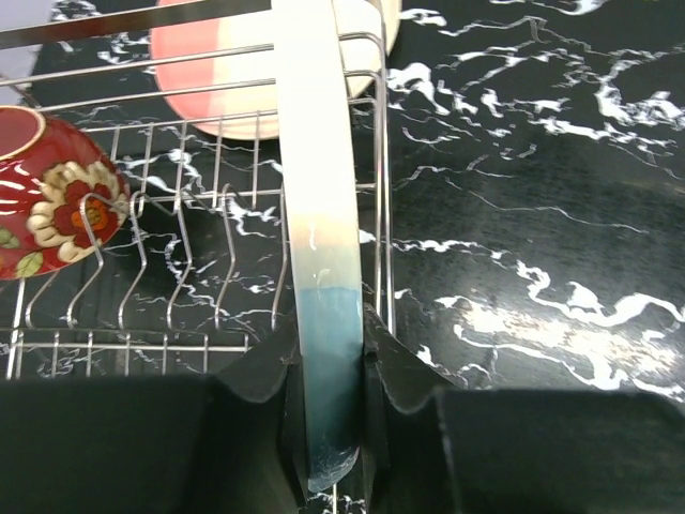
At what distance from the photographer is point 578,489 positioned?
29mm

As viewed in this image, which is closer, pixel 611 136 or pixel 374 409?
pixel 374 409

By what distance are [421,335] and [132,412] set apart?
26.2 centimetres

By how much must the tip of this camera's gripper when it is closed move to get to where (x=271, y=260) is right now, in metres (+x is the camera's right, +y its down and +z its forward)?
(-0.052, -0.019, 0.162)

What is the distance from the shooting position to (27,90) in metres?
0.385

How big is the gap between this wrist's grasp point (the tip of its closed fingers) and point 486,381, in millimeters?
164

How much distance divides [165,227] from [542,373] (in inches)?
11.62

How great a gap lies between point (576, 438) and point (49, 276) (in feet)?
1.345

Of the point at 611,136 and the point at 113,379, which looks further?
the point at 611,136

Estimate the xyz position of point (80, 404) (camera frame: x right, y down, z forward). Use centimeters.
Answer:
(-2.1, 1.1, 3.3)

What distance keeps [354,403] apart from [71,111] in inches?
16.03

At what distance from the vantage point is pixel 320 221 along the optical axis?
0.294 feet

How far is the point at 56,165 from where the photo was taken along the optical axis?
0.237m

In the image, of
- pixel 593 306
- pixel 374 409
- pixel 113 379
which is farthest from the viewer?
pixel 593 306

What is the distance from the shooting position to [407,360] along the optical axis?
0.094 m

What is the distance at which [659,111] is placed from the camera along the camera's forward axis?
27.6 centimetres

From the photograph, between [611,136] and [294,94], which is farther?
[611,136]

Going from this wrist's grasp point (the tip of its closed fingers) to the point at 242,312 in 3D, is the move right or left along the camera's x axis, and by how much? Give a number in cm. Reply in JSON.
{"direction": "left", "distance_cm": 7.3}

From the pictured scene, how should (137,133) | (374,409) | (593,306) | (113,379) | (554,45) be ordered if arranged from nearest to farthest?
1. (113,379)
2. (374,409)
3. (593,306)
4. (554,45)
5. (137,133)

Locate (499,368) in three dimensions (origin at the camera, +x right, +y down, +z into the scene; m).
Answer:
(0.101, 0.070, 0.269)

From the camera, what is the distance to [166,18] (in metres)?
0.221

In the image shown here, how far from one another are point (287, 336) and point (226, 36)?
32.7cm

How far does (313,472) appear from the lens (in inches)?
3.81

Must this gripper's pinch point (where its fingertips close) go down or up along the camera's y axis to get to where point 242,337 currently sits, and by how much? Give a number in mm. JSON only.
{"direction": "down", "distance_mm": 37}

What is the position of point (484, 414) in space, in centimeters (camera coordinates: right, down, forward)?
(1.2, 1.3, 3.5)

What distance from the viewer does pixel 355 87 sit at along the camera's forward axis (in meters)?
0.315

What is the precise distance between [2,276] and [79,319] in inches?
3.73
